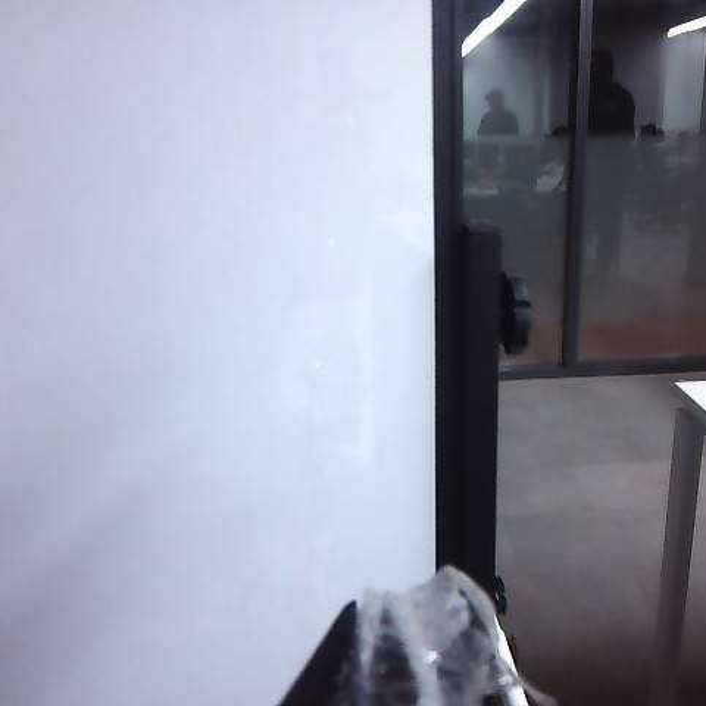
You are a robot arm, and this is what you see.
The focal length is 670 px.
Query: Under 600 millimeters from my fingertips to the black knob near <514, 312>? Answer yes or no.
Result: yes
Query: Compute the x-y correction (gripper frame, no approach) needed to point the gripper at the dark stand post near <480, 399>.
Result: 33 millimeters right; 152 millimeters down
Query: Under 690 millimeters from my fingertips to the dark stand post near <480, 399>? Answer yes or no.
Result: yes
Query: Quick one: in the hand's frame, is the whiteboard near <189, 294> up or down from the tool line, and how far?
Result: 89 millimeters down
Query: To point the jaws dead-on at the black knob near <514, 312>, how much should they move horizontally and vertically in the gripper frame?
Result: 51 millimeters right; 100 millimeters down
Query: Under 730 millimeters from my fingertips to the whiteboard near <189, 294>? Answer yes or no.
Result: yes
